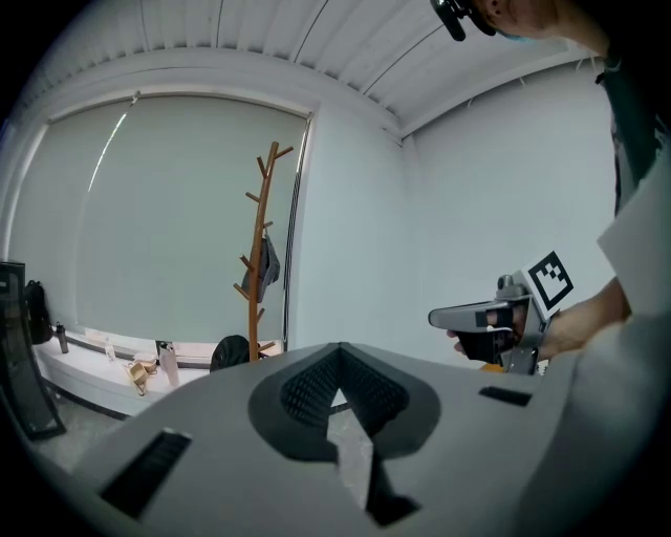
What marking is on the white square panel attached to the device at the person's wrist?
A black-and-white square fiducial marker
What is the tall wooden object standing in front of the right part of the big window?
A coat rack
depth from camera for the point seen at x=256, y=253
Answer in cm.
55.5 cm.
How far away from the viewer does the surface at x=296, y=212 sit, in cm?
104.2 cm.
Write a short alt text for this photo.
A fisheye view of a white room with a wooden coat rack by a covered window and a person holding a gripper device on the right.
